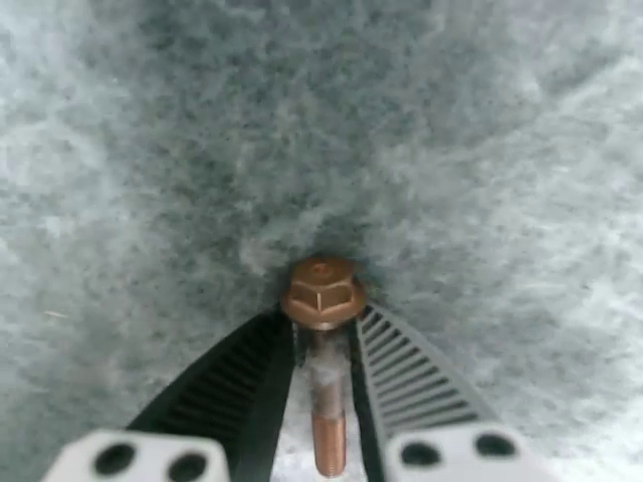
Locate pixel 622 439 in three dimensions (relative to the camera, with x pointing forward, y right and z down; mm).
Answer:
(126, 84, 55)

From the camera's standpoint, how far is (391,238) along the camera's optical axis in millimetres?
106

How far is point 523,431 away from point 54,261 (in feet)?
0.442

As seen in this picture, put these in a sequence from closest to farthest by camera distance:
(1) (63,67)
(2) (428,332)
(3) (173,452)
(3) (173,452) < (1) (63,67) < (2) (428,332)

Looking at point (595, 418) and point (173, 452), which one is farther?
point (595, 418)

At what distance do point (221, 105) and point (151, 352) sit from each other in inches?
2.90

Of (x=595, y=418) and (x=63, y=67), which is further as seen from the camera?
(x=595, y=418)

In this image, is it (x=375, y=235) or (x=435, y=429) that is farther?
(x=375, y=235)

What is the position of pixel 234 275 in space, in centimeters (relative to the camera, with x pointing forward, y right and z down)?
(11.4, -2.2, 0.9)

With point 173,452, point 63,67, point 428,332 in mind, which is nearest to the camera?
point 173,452

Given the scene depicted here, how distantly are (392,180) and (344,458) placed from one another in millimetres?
88

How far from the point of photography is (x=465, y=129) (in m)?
0.093

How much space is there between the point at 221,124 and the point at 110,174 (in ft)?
0.098

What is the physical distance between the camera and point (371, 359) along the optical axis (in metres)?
0.097

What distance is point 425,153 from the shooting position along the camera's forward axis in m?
0.096

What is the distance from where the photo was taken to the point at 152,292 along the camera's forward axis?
4.69 inches

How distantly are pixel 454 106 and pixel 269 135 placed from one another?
0.127 ft

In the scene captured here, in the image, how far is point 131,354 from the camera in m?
0.130

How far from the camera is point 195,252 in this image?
4.42 inches

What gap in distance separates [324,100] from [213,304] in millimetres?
59

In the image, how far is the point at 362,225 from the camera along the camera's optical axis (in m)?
0.105

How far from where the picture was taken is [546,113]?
91 millimetres

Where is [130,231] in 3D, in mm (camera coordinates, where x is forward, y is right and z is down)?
(111, -47, -2)
